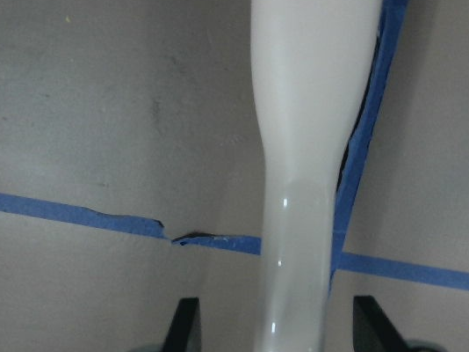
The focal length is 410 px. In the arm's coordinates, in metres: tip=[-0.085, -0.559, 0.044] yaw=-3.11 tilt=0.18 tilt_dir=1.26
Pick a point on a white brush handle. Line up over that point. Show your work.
White brush handle: pixel (314, 6)
Going straight down, the gripper lands at: (275, 320)
Offset right in the picture ≈ 0.011 m
Offset up in the picture ≈ 0.114 m
Picture right, in the arm's axes = (cos(yaw), sin(yaw)) = (cos(-3.11), sin(-3.11)) = (-1.000, -0.032)
Picture up, in the arm's axes = (-sin(yaw), cos(yaw)) = (0.032, -1.000)
Move = offset right · picture right + offset up · picture up = 0.011 · (-1.000, -0.032) + 0.114 · (0.032, -1.000) = (-0.007, -0.114) m
Goal = tip + move = (-0.085, -0.559) + (-0.007, -0.114) = (-0.092, -0.673) m
Distance to move = √((-0.007)² + (-0.114)²) = 0.114 m
Already lined up (within 0.02 m)? 0.114 ≥ 0.02, so no
